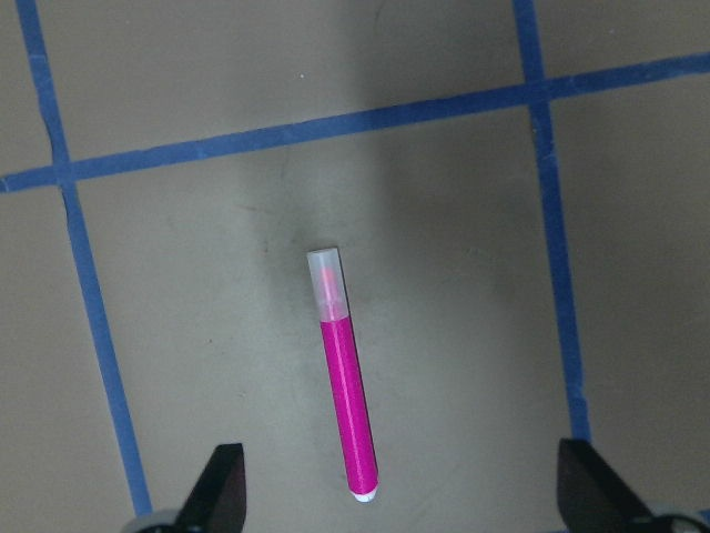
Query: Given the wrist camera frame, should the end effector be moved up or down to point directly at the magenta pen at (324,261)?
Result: In the picture, up.
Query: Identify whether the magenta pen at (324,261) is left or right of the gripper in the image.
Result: Looks like left.
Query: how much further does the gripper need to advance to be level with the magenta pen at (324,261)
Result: Still 10.1cm.
